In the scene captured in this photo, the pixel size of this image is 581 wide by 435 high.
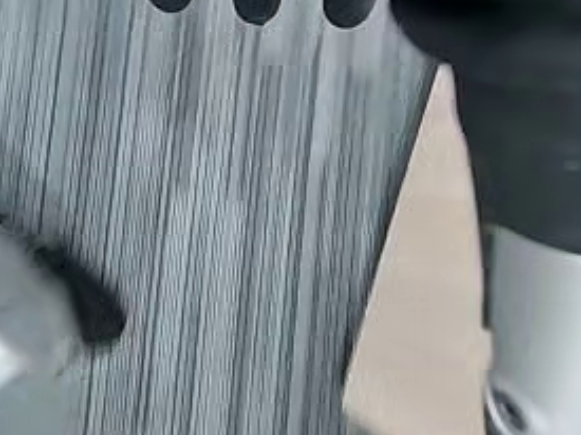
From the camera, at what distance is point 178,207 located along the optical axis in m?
0.62

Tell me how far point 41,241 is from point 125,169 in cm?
9.9

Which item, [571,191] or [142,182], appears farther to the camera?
[142,182]

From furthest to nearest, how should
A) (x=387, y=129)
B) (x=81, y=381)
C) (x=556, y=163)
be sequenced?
(x=387, y=129) → (x=81, y=381) → (x=556, y=163)

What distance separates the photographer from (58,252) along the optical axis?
1.893 feet

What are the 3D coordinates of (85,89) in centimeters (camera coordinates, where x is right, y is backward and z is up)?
(-18.9, -58.1, 11.7)

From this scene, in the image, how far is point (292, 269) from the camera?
2.159ft

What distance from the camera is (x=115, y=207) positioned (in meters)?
0.59

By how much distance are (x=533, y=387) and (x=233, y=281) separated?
1.862 feet

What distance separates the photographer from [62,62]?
57.3 cm

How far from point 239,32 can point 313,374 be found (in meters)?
0.34

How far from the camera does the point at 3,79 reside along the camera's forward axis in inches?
21.89

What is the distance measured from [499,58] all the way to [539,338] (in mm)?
32

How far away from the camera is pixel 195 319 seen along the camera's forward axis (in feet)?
2.05

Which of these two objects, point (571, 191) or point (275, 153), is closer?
point (571, 191)

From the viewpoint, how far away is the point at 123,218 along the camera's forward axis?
59.8 centimetres

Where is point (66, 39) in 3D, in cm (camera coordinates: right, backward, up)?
(-20.5, -57.4, 16.3)

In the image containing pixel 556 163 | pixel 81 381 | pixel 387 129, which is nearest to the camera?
pixel 556 163

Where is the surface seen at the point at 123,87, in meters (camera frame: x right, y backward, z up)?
(-0.157, -0.593, 0.121)

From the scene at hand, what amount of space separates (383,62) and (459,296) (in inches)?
9.68

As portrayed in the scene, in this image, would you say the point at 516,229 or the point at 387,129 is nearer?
the point at 516,229

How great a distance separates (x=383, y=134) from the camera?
68.8 centimetres

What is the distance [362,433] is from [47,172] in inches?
15.71
